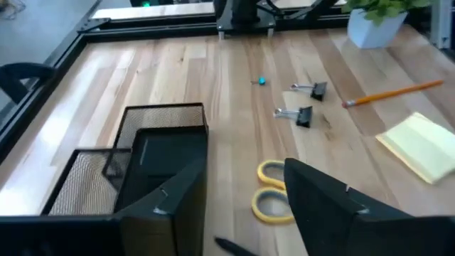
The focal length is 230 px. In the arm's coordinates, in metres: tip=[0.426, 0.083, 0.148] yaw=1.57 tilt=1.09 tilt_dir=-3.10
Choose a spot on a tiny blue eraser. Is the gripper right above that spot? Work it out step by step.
Tiny blue eraser: at (262, 81)
Spot straight below the gripper: below the picture
Error right in the picture ≈ 0.036 m
Error up in the picture ≈ 0.272 m
Picture right, in the arm's axes = (cos(yaw), sin(yaw)) = (cos(1.57), sin(1.57)) = (0.001, 1.000)
Picture up, in the arm's axes = (-sin(yaw), cos(yaw)) = (-1.000, 0.001)
Move = error right × picture right + error up × picture up = 0.036 × (0.001, 1.000) + 0.272 × (-1.000, 0.001) = (-0.272, 0.036) m
New position = tip + move = (0.426, 0.083) + (-0.272, 0.036) = (0.154, 0.119) m
Distance to move = √((-0.272)² + 0.036²) = 0.274 m
Lined up (within 0.02 m)? 0.274 ≥ 0.02, so no
